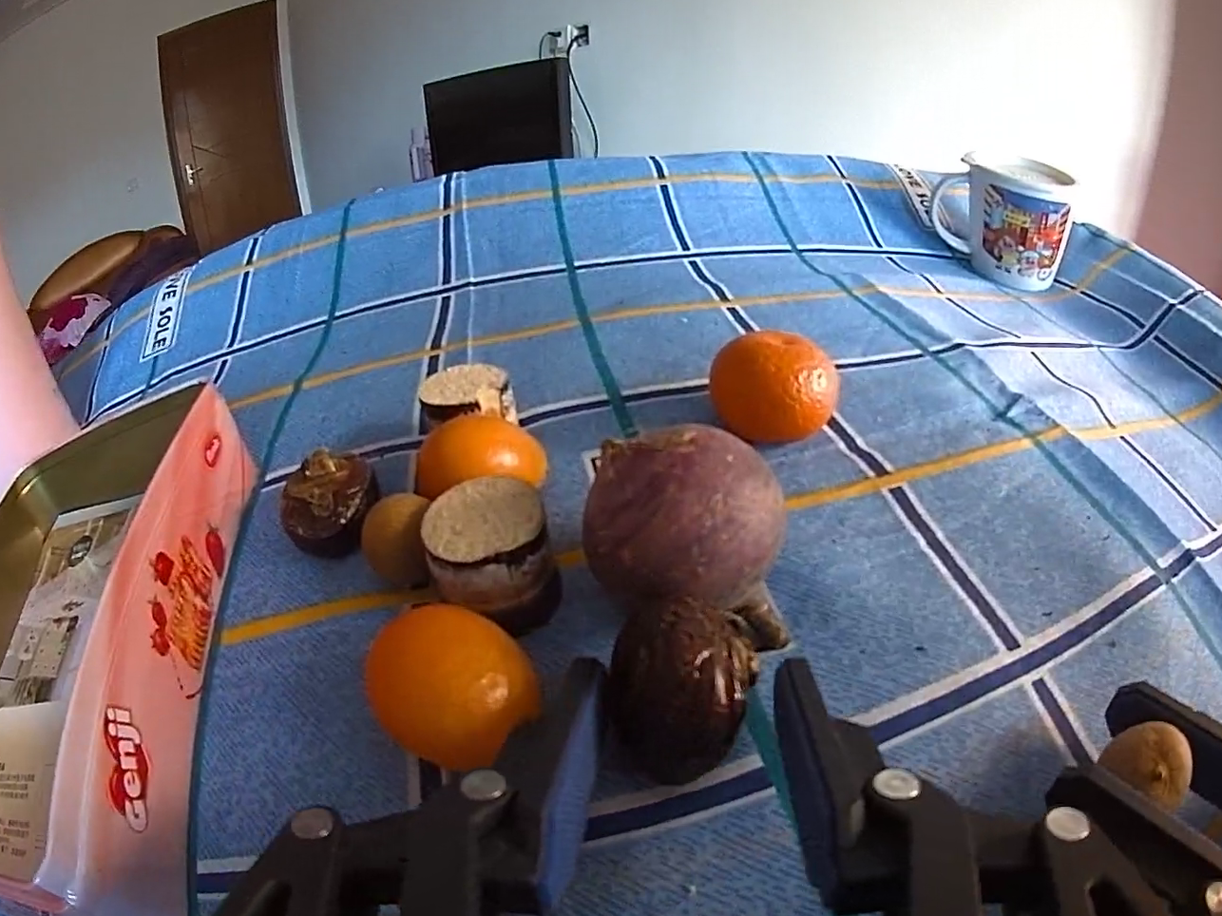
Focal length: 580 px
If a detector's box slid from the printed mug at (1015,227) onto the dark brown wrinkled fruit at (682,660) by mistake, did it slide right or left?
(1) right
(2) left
2
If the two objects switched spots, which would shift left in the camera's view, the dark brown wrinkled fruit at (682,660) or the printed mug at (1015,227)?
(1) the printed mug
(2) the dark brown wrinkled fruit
1
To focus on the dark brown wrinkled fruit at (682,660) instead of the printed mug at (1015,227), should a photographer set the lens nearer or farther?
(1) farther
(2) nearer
2
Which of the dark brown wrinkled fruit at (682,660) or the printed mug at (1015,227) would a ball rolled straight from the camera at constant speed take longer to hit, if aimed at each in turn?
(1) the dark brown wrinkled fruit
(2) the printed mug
2
